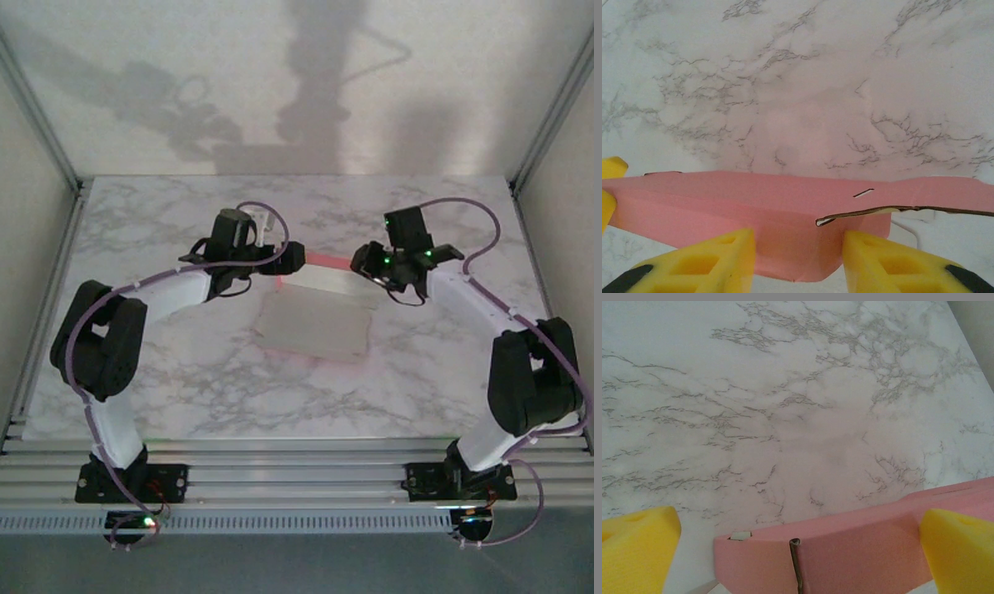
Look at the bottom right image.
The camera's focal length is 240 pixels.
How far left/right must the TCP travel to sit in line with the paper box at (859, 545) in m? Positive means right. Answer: 0.021
